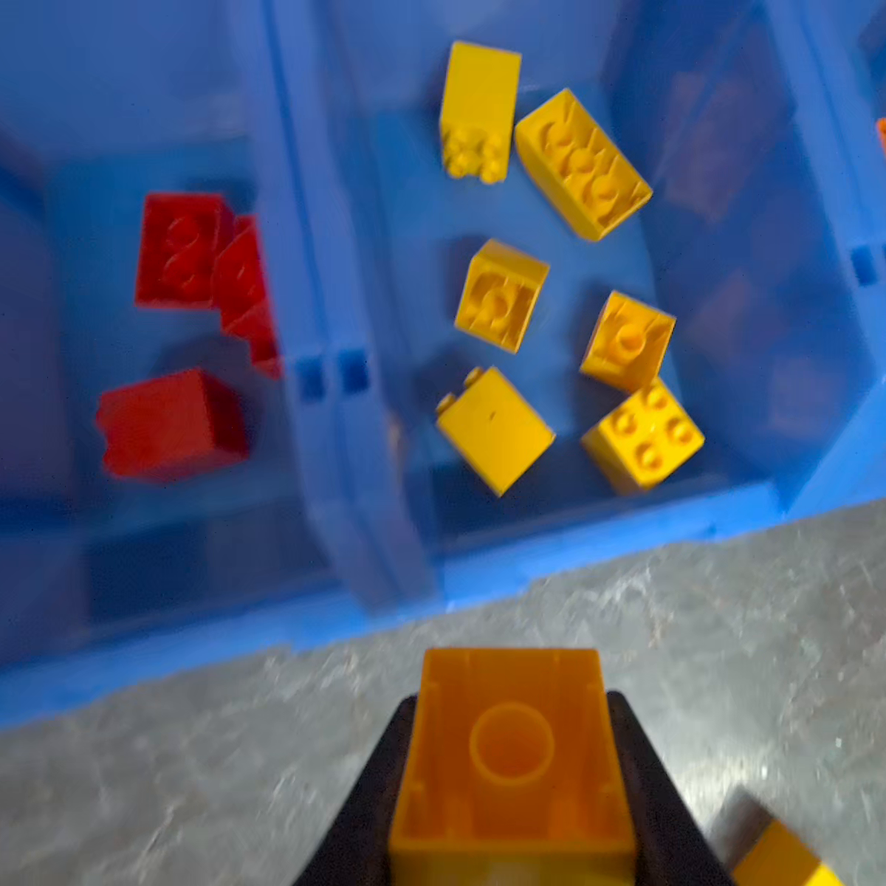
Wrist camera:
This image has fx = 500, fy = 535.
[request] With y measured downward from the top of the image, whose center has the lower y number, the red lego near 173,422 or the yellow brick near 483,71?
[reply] The yellow brick.
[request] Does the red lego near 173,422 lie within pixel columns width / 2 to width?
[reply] No.
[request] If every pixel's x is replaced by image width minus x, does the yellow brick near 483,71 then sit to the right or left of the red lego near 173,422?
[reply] Left.
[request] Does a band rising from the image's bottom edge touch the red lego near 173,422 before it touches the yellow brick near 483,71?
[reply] Yes.
